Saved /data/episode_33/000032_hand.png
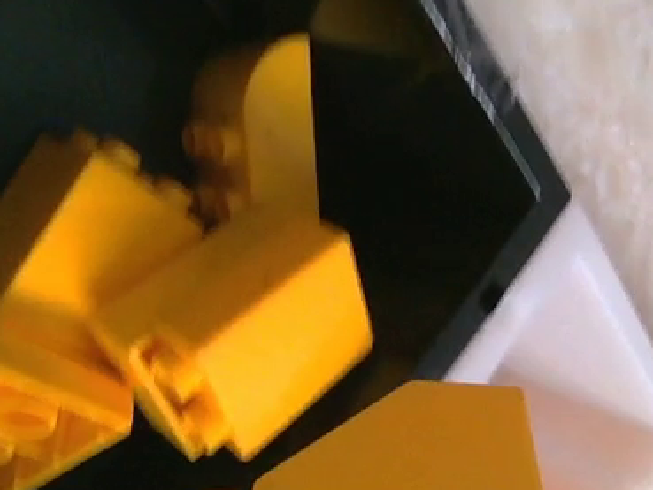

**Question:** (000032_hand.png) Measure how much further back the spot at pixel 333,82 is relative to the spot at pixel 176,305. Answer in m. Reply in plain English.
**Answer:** Seen from the camera, the spot at pixel 333,82 lies further off than the spot at pixel 176,305 by about 0.036 m.

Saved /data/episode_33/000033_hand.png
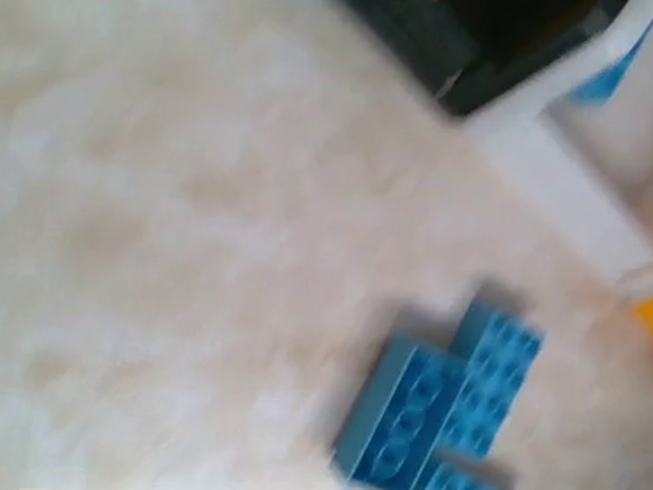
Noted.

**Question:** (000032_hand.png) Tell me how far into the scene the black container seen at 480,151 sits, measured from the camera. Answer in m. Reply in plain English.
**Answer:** The camera is separated from the black container seen at 480,151 by 0.161 m.

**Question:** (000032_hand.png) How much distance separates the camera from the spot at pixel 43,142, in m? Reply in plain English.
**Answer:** The spot at pixel 43,142 has a depth from the camera of 0.166 m.

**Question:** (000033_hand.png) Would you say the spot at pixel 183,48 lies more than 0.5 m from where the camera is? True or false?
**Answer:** False.

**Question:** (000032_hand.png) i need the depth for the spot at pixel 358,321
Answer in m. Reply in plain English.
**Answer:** In camera coordinates, the spot at pixel 358,321 has a depth of 0.148 m.

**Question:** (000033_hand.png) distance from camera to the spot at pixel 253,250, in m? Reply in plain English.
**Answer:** As far as I can tell, the spot at pixel 253,250 is 0.275 m from the camera.

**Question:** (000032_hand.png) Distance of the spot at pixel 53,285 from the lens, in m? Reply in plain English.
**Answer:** Along the camera's viewing axis, the spot at pixel 53,285 is 0.146 m out.

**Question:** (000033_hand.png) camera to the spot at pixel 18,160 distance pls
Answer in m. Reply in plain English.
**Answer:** From the lens, the spot at pixel 18,160 is about 0.242 m away.

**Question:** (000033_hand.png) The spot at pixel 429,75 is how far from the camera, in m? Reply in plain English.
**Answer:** The spot at pixel 429,75 lies at roughly 0.253 m from the camera.

